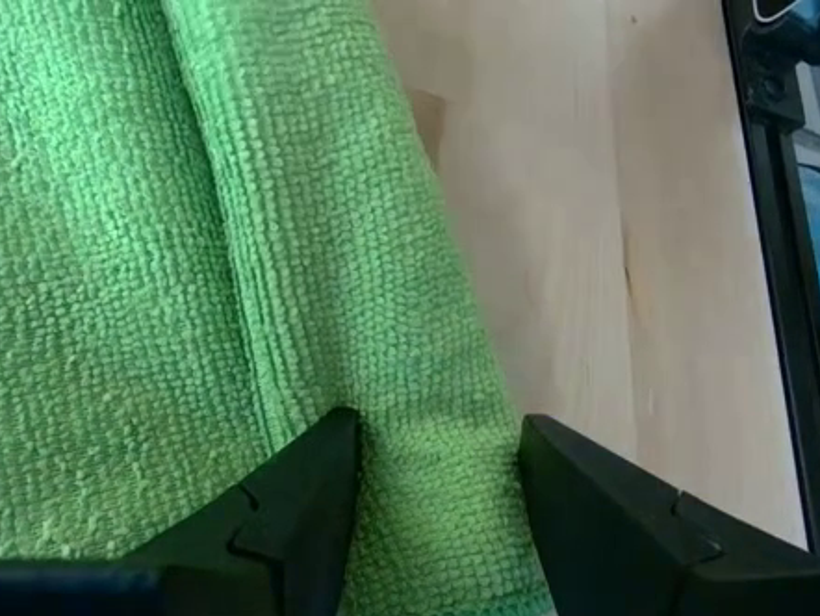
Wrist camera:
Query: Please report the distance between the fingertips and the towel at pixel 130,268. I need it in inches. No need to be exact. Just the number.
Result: 3
